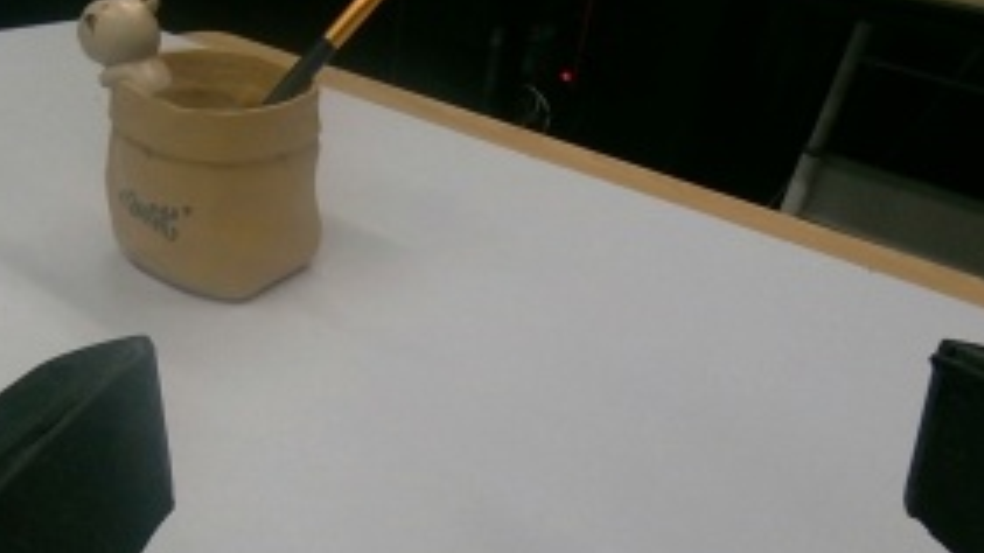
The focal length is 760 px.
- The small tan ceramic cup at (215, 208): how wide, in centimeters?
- I'd say 7.8cm.
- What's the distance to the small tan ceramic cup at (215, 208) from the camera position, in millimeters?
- Looks like 273mm.
